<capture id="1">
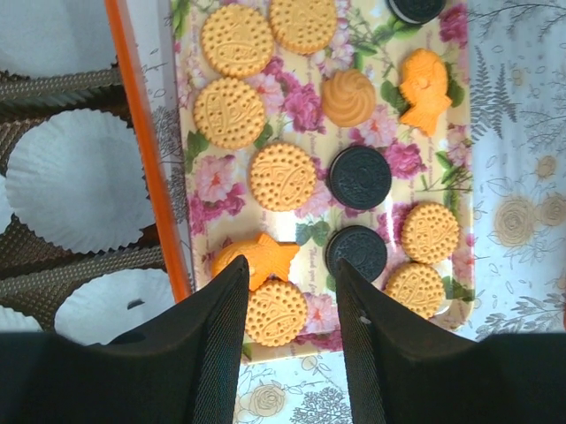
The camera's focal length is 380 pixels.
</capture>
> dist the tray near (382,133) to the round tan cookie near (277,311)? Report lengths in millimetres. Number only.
155
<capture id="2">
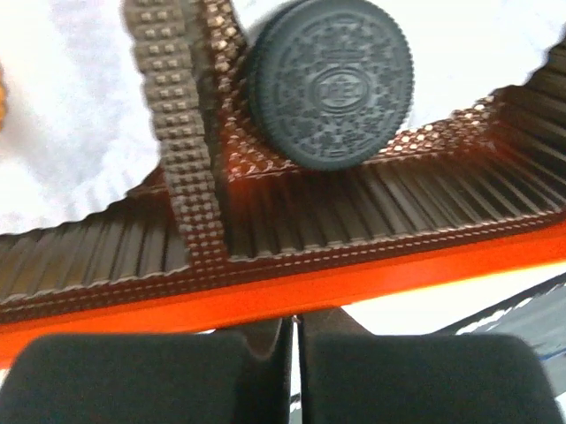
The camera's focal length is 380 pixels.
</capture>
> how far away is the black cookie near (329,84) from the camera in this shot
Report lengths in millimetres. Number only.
105
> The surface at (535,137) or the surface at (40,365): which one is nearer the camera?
surface at (40,365)
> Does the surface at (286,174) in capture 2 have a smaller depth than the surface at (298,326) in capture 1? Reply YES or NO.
YES.
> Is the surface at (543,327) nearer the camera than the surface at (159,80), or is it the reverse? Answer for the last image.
surface at (159,80)
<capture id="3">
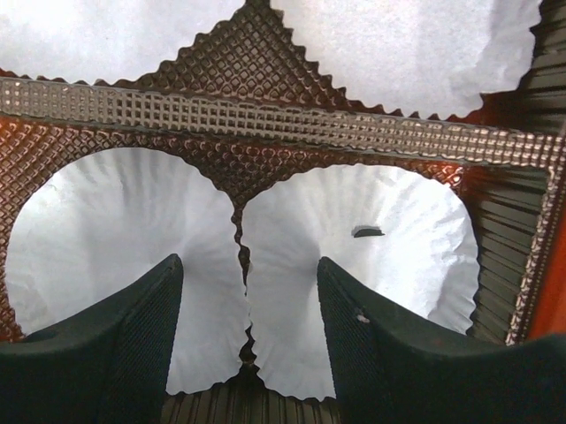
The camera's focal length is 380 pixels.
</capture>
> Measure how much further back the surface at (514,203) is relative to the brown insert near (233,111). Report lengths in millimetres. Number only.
21
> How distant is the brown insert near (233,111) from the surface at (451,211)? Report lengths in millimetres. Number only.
95
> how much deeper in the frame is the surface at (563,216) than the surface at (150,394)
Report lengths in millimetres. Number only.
45
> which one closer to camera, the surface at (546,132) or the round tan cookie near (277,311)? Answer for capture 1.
round tan cookie near (277,311)
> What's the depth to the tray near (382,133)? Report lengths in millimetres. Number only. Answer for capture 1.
287
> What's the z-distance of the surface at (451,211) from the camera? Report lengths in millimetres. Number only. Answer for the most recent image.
157
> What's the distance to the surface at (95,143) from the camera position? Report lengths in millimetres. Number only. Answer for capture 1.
250
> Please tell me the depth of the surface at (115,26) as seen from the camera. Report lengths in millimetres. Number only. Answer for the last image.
139
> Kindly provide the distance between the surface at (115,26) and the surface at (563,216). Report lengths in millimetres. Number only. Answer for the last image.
180
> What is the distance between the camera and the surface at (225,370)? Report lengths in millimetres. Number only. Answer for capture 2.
32
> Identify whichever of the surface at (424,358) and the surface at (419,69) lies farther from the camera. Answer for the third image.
surface at (419,69)
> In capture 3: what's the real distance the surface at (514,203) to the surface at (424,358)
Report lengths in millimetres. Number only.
120
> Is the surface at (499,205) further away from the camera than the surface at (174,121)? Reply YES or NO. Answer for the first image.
YES.
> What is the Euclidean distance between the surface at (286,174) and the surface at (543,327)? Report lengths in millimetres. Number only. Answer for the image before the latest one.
179
